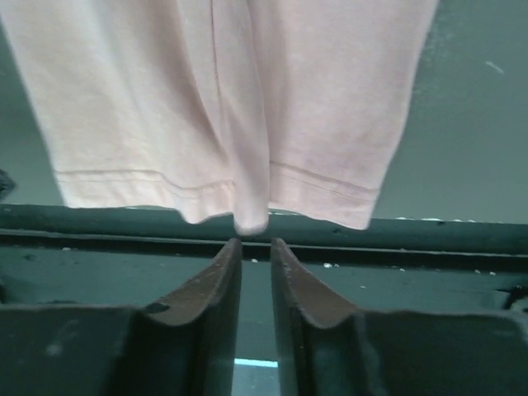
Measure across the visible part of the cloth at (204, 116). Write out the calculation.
Physical span: about 20.8 cm
Opposite edges: (36, 116), (406, 116)
Span in pixels = 406 - 36 = 370 px
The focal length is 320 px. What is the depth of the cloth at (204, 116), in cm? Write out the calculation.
Distance from the camera = focal length * physical span / span in pixels = 320 * 20.8 / 370 = 18.0 cm
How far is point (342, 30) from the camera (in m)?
0.151
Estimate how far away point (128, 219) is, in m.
0.250
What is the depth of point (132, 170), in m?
0.202
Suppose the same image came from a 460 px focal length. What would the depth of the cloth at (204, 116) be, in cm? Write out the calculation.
Distance from the camera = focal length * physical span / span in pixels = 460 * 20.8 / 370 = 25.9 cm
